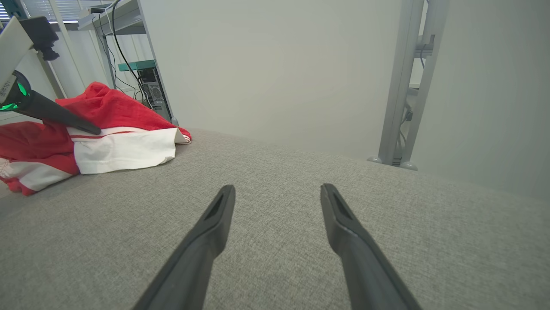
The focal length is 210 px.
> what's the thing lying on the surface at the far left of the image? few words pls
red and white cloth
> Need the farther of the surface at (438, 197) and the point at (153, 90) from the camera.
The point at (153, 90)
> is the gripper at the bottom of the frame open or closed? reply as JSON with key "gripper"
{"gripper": "open"}
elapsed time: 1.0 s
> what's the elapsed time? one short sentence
The elapsed time is 1.0 s.
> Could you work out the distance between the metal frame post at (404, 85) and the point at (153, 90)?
59.2 inches
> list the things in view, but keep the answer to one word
cloth
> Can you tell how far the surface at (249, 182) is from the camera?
8.6 inches
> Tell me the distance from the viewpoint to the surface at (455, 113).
15.7 inches
